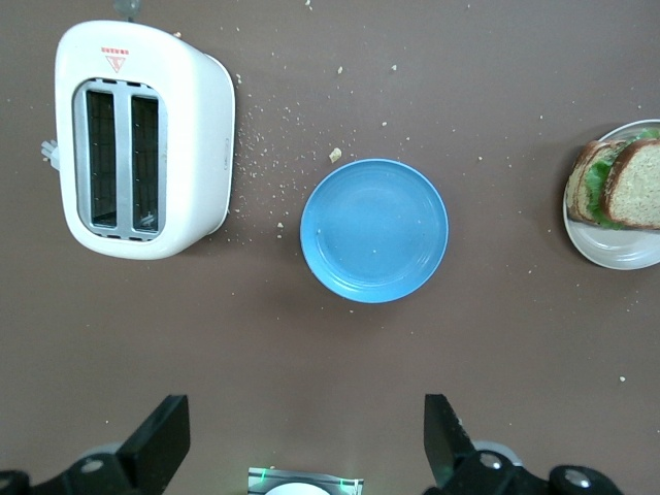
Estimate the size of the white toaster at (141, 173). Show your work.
Actual size ≈ 21.4 cm
Opposite edges: (139, 258), (147, 26)
Size in pixels = √((147 - 139)² + (258 - 26)²) = 232 px
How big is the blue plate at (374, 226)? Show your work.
Actual size ≈ 19.6 cm
Opposite edges: (301, 231), (448, 231)
Size in pixels = 448 - 301 = 147 px
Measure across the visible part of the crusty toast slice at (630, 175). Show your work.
Actual size ≈ 9.7 cm
Opposite edges: (630, 144), (630, 226)
Size in pixels = 226 - 144 = 82 px
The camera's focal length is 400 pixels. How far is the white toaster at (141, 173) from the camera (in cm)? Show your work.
Depth = focal length · actual size / size in pixels = 400 · 21.4 / 232 = 36.9 cm
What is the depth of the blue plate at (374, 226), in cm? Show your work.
Depth = focal length · actual size / size in pixels = 400 · 19.6 / 147 = 53.3 cm
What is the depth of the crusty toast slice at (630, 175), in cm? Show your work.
Depth = focal length · actual size / size in pixels = 400 · 9.7 / 82 = 47.3 cm
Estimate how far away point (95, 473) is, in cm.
10.0
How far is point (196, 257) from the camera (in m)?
0.568
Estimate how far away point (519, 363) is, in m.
0.611
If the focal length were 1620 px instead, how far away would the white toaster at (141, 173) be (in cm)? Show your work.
Depth = focal length · actual size / size in pixels = 1620 · 21.4 / 232 = 149.4 cm
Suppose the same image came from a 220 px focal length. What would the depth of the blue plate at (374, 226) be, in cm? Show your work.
Depth = focal length · actual size / size in pixels = 220 · 19.6 / 147 = 29.3 cm
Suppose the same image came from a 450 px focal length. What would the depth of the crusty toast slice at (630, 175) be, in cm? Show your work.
Depth = focal length · actual size / size in pixels = 450 · 9.7 / 82 = 53.2 cm
